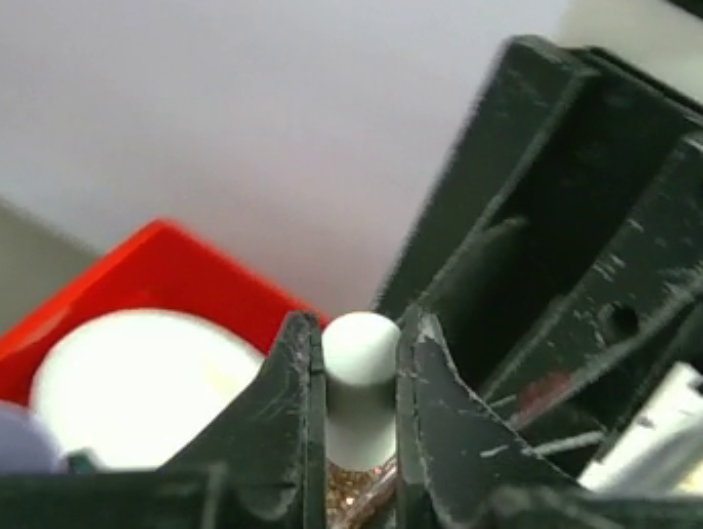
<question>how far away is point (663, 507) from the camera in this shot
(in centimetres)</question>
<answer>3.4 centimetres</answer>
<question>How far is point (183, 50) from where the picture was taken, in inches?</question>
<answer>27.9 inches</answer>
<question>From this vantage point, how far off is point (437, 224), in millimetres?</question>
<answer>186 millimetres</answer>
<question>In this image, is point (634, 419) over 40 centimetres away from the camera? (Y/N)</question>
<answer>N</answer>
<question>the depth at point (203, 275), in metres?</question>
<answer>0.755 metres</answer>
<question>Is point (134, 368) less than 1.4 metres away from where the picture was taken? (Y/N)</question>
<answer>Y</answer>
